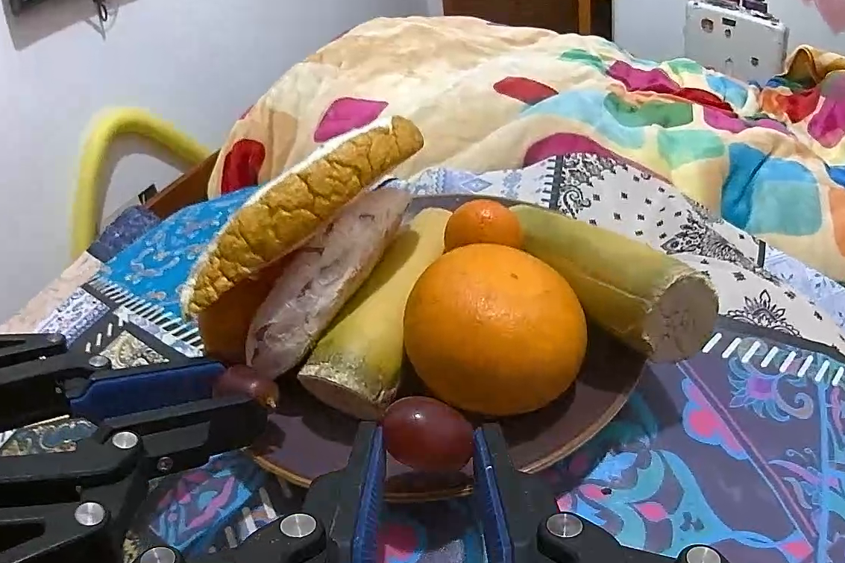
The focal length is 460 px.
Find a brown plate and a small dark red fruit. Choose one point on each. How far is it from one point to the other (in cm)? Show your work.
Brown plate: pixel (310, 437), depth ≈ 16.1 cm
Small dark red fruit: pixel (426, 433), depth ≈ 11.5 cm
Offset across the image ≈ 4.4 cm
Depth offset = 16.1 - 11.5 = 4.6 cm
Distance = √(offset across the image² + depth offset²) = √(4.4² + 4.6²) = 6.4 cm
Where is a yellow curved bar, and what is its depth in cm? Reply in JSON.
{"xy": [111, 124], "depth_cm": 94.4}
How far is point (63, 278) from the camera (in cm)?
49.1
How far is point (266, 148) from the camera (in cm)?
63.2
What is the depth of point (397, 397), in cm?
16.3
